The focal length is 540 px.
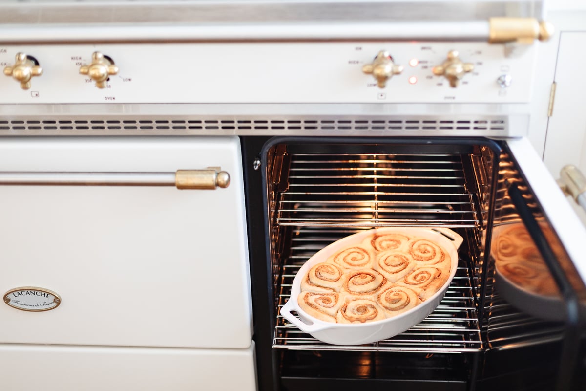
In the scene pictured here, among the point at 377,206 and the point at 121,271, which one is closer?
the point at 121,271

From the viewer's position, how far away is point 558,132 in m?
1.32

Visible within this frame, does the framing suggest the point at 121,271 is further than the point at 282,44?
Yes

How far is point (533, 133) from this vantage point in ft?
4.36

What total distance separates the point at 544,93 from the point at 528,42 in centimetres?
67

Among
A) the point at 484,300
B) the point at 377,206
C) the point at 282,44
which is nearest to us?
the point at 282,44

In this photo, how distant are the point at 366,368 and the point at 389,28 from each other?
655mm

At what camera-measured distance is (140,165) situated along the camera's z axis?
32.7 inches

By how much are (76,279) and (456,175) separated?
776mm

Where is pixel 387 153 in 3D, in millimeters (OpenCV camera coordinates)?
(156, -69, 887)

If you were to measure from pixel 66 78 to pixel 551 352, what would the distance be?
74cm

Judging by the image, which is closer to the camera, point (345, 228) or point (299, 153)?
point (299, 153)

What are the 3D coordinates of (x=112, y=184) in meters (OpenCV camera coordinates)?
(-0.28, -0.02, 0.82)

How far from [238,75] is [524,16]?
1.30ft

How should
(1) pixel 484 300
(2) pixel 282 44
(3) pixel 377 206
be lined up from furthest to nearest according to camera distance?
(3) pixel 377 206, (1) pixel 484 300, (2) pixel 282 44

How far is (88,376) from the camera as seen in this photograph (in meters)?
1.03

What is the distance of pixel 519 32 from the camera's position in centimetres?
69

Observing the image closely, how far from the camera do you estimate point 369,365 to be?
1.06 m

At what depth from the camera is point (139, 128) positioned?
829 mm

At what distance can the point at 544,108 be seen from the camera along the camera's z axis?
1.30 metres

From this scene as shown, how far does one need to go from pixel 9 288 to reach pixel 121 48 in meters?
0.49

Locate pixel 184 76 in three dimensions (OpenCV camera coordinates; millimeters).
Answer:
(-157, -173, 779)

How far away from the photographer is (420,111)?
0.78 meters
